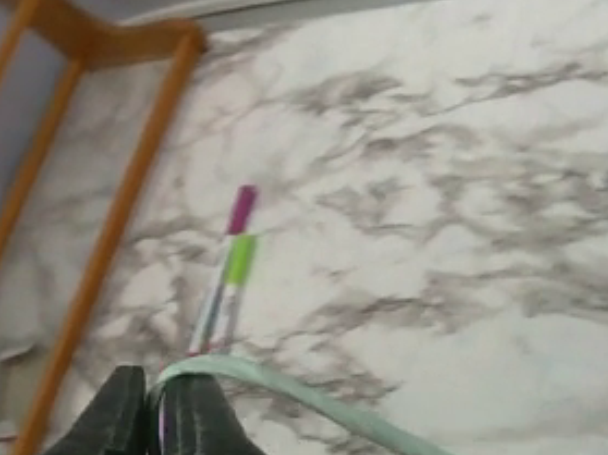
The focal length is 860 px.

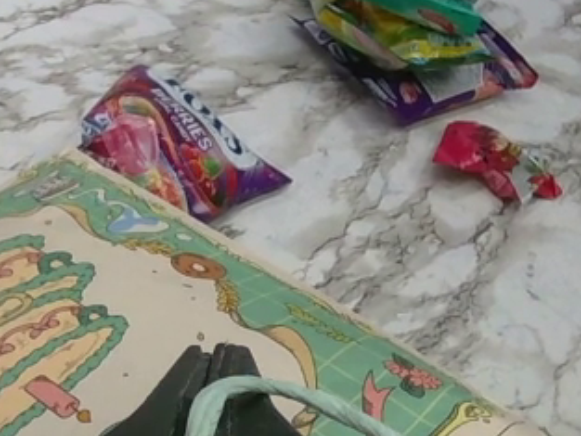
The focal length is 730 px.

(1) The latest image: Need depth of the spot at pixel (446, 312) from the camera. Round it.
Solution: Its depth is about 47 centimetres.
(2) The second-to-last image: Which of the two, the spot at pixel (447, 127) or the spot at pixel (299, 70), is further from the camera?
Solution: Farther: the spot at pixel (299, 70)
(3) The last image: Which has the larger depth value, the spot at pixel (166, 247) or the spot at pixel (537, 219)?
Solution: The spot at pixel (537, 219) is farther.
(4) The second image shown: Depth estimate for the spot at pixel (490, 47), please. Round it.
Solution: Somewhere near 62 centimetres.
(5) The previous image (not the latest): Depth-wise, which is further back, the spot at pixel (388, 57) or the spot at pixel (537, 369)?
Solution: The spot at pixel (388, 57) is farther.
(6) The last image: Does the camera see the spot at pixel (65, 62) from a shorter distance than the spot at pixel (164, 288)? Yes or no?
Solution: No.
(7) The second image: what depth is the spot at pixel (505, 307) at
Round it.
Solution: Close to 49 centimetres.
